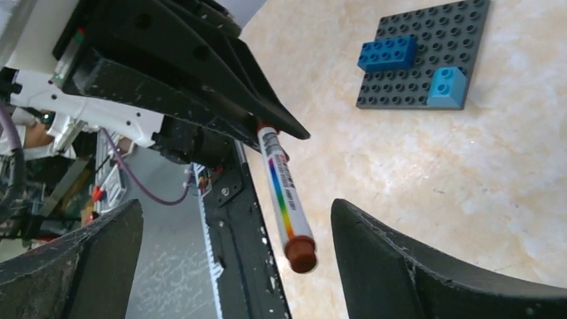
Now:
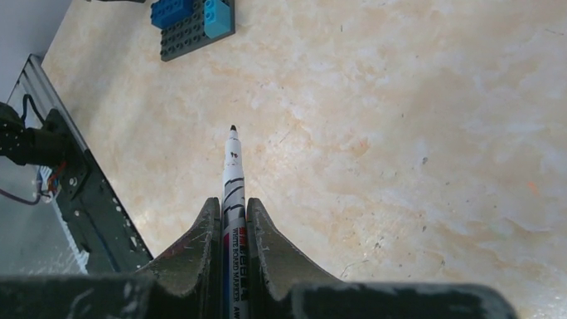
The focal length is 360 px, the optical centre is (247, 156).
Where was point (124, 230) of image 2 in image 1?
[265, 266]
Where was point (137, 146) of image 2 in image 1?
[301, 186]
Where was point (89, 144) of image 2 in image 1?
[249, 158]
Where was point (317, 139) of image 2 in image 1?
hidden
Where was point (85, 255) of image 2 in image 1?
[219, 268]
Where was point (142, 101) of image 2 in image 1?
[320, 141]
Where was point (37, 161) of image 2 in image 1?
[195, 160]
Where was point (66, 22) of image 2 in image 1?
[255, 22]
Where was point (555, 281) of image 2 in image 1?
out of view
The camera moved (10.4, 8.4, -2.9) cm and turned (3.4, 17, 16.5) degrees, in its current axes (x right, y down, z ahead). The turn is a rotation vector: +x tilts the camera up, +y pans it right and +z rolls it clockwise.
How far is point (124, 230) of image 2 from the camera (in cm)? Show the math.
Same point in image 1: (265, 266)
Lens distortion: small
Corrected for the turn = (265, 266) rotated by (-3.4, -17, -16.5) degrees = (193, 297)
Parallax in x = 193 - 124 = 69 px
Pixels from centre = 193 - 247 = -54 px
Depth = (focal length * move right - pixels from centre * move ahead) / parallax = (360 * 10.4 - (-54) * (-2.9)) / 69 = (3744 - 156.6) / 69 = 3587.4 / 69 = 52.0 cm
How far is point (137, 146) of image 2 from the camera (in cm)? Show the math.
Same point in image 1: (301, 186)
Lens distortion: small
Corrected for the turn = (301, 186) rotated by (-3.4, -17, -16.5) degrees = (204, 206)
Parallax in x = 204 - 137 = 67 px
Pixels from centre = 204 - 247 = -43 px
Depth = (focal length * move right - pixels from centre * move ahead) / parallax = (360 * 10.4 - (-43) * (-2.9)) / 67 = (3744 - 124.7) / 67 = 3619.3 / 67 = 54.0 cm
